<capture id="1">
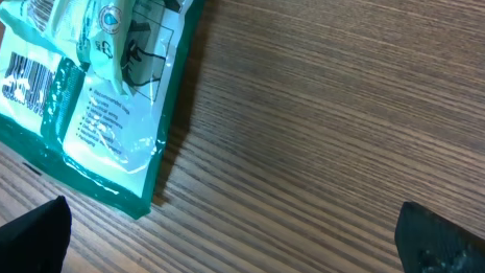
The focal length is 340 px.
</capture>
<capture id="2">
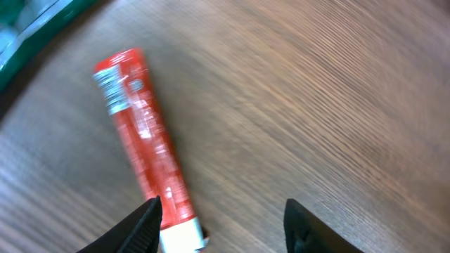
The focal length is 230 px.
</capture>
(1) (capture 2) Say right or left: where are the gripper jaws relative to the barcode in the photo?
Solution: Right
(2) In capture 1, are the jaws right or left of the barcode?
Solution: Right
